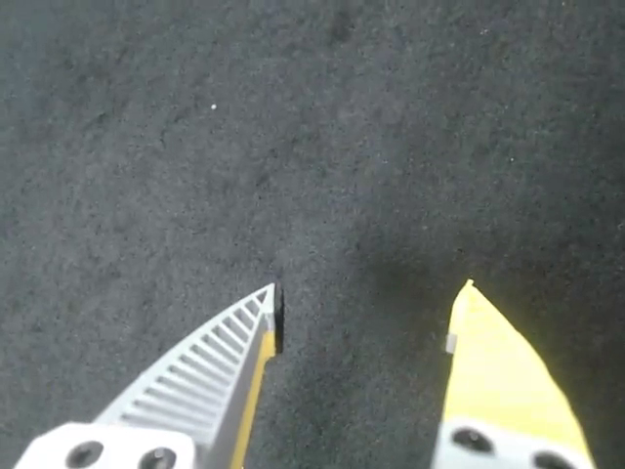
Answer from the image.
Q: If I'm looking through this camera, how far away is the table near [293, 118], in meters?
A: Roughly 0.17 m.
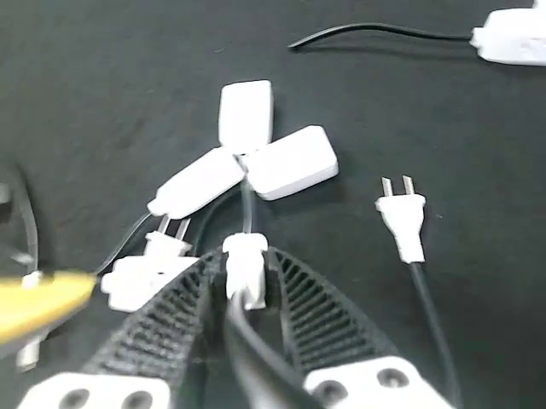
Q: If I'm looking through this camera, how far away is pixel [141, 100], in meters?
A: Roughly 0.28 m.
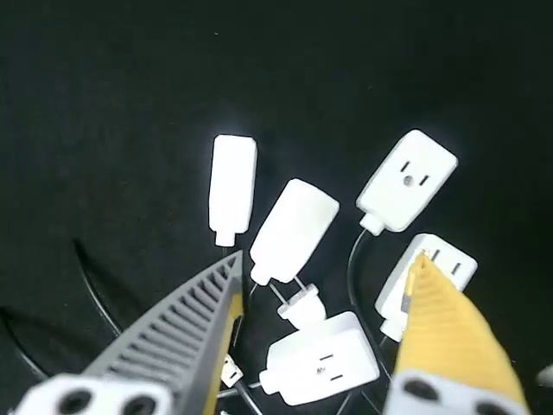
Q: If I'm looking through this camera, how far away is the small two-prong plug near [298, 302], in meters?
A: Roughly 0.20 m.
